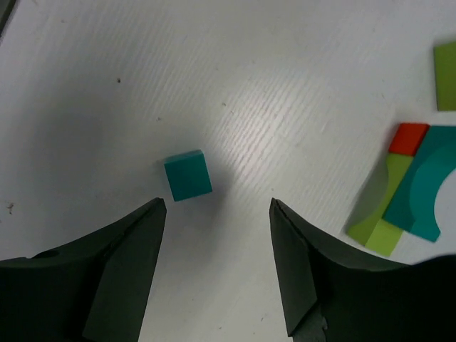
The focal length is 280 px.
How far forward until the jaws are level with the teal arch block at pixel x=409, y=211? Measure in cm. 1.6 cm
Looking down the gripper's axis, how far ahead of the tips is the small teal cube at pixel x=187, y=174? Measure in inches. 1.2 in
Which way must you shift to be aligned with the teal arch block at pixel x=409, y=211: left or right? Right
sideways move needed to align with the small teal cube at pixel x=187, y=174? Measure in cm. 2.0 cm left
